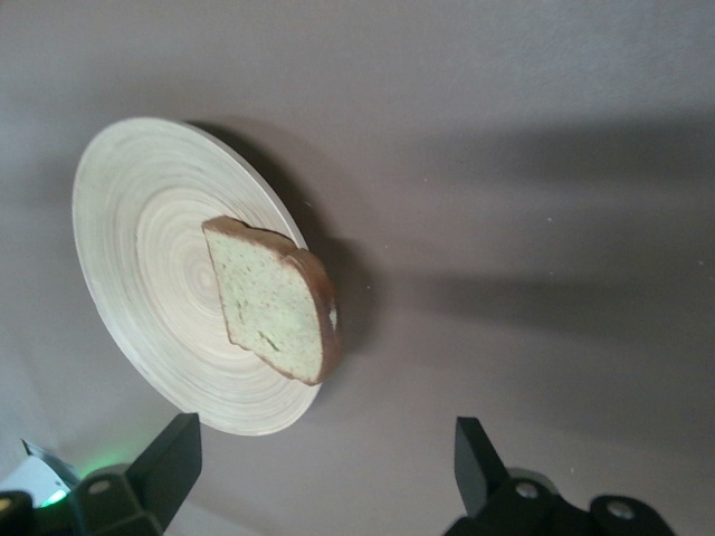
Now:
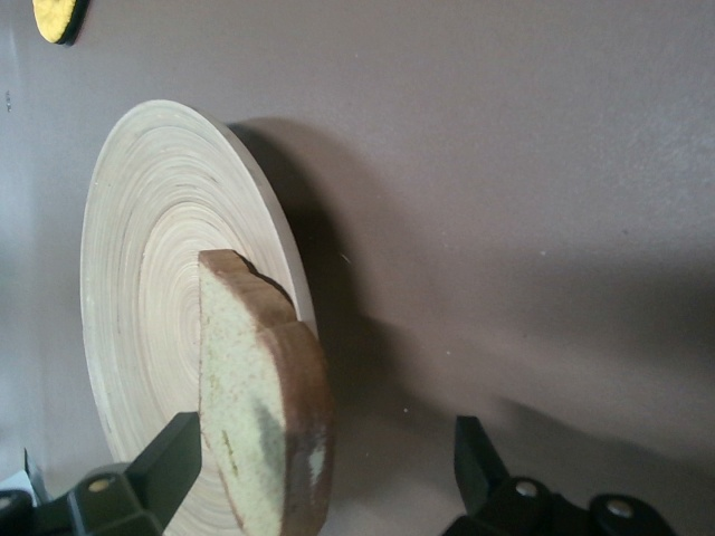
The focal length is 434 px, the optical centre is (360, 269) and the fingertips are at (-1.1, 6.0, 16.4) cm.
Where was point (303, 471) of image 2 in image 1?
[328, 323]
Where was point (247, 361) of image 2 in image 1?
[274, 279]
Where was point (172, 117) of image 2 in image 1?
[148, 128]
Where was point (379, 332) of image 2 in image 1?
[341, 245]
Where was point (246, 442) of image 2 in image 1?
[283, 327]
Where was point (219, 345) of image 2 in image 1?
[242, 279]
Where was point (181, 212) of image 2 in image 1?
[168, 196]
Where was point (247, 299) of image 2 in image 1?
[264, 243]
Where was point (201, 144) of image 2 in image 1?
[180, 144]
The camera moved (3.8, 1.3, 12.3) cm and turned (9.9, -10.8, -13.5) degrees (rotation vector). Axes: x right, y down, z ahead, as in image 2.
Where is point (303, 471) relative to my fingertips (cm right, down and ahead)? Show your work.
Match in image 1: (328, 323)
Lens distortion: small
Without the rotation = (328, 323) rotated by (-9.9, 10.8, 13.5) degrees = (389, 402)
Parallax in x = 389 - 303 = 86 px
Pixels from centre = 389 - 360 = 29 px
Depth = (focal length · move right - pixels from centre · move ahead) / parallax = (434 · 3.8 - 29 · 12.3) / 86 = (1649.2 - 356.7) / 86 = 1292.5 / 86 = 15.0 cm
Right of the camera = (x - centre x) · depth / focal length = (303 - 360) · 15.0 / 434 = -2.0 cm
Down from the camera = (y - centre y) · depth / focal length = (471 - 269) · 15.0 / 434 = 7.0 cm
From the fingertips = (right, down, depth) - fingertips = (-2.0, 7.0, 15.0) - (-1.1, 6.0, 16.4) = (-0.9, 1.0, -1.4) cm
Between the fingers? yes
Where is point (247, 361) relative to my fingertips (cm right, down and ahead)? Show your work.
Match in image 1: (274, 279)
Lens distortion: small
Without the rotation = (274, 279) rotated by (-9.9, 10.8, 13.5) degrees = (347, 343)
Parallax in x = 347 - 247 = 100 px
Pixels from centre = 347 - 360 = -13 px
Depth = (focal length · move right - pixels from centre · move ahead) / parallax = (434 · 3.8 - (-13) · 12.3) / 100 = (1649.2 - (-159.9)) / 100 = 1809.1 / 100 = 18.1 cm
Right of the camera = (x - centre x) · depth / focal length = (247 - 360) · 18.1 / 434 = -4.7 cm
Down from the camera = (y - centre y) · depth / focal length = (361 - 269) · 18.1 / 434 = 3.8 cm
From the fingertips = (right, down, depth) - fingertips = (-4.7, 3.8, 18.1) - (-1.1, 6.0, 16.4) = (-3.6, -2.2, 1.7) cm
Between the fingers? no
